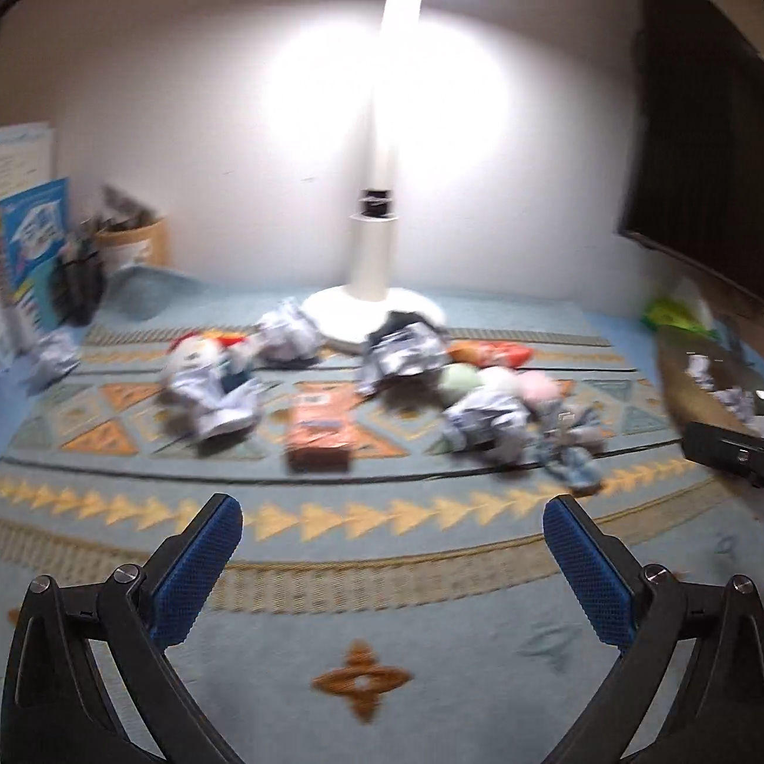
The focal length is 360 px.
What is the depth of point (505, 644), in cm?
14.1
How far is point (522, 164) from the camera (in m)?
0.386
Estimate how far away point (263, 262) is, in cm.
42.6
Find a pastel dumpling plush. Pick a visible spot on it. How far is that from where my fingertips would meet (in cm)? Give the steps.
Where the fingertips would meet: pixel (389, 486), depth: about 13.1 cm
Pastel dumpling plush: pixel (458, 380), depth: about 27.0 cm
Forward = object depth - fingertip depth = 27.0 - 13.1 = 13.9 cm
Right of the fingertips: about 5.1 cm
Down from the fingertips: about -4.4 cm
Total distance = sqrt(forward^2 + right^2 + down^2) = sqrt(13.9^2 + 5.1^2 + (-4.4)^2) = 15.4 cm
